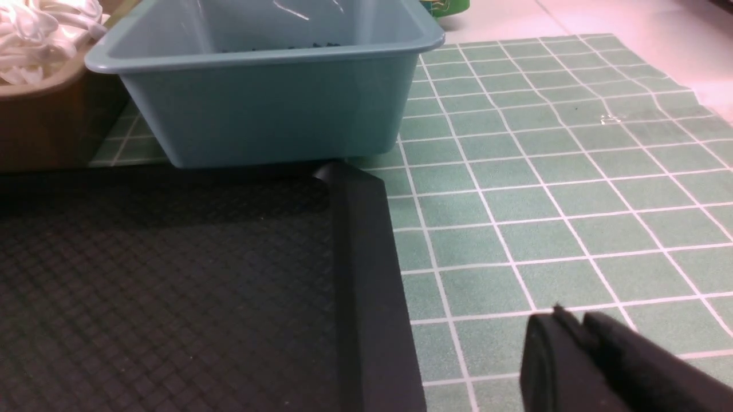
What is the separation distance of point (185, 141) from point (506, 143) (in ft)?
0.836

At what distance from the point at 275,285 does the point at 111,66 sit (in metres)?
0.163

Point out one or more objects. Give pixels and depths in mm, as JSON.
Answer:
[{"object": "tray", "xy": [172, 274], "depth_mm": 317}, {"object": "table", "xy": [544, 189], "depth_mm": 387}]

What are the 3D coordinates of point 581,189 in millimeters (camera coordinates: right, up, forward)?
(151, 19, 385)

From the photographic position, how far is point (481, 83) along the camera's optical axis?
0.534m

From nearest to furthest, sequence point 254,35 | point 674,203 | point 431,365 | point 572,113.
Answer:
1. point 431,365
2. point 674,203
3. point 572,113
4. point 254,35

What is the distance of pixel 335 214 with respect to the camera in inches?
14.05

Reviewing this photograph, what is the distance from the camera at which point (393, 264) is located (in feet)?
0.927

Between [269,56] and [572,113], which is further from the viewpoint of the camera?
[572,113]

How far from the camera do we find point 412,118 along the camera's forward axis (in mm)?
481

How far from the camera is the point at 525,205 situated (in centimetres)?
37.2

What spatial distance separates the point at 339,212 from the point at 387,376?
0.503ft

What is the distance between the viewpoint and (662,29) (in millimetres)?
640

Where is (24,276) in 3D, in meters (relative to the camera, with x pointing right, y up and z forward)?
(-0.215, -0.037, 0.318)

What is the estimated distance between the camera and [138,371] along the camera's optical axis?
0.262 meters

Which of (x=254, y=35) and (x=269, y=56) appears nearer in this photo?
(x=269, y=56)

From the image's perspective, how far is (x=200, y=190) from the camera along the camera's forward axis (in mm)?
385

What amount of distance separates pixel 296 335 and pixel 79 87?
24.5 cm
